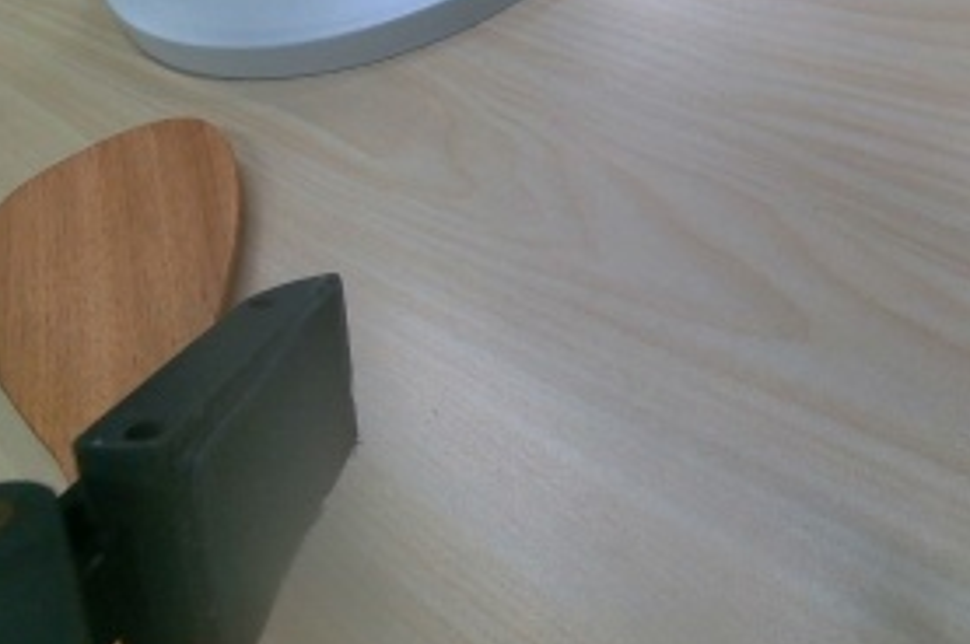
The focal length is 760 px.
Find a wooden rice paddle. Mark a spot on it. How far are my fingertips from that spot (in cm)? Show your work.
Where the fingertips would meet: pixel (658, 306), depth: about 11.2 cm
Wooden rice paddle: pixel (106, 246), depth: about 20.2 cm
Forward = object depth - fingertip depth = 20.2 - 11.2 = 9.0 cm
Right of the fingertips: about -14.0 cm
Down from the fingertips: about -1.0 cm
Total distance = sqrt(forward^2 + right^2 + down^2) = sqrt(9.0^2 + (-14.0)^2 + (-1.0)^2) = 16.7 cm
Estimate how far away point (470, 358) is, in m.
0.170
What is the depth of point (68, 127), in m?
0.251
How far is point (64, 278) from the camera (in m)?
0.197
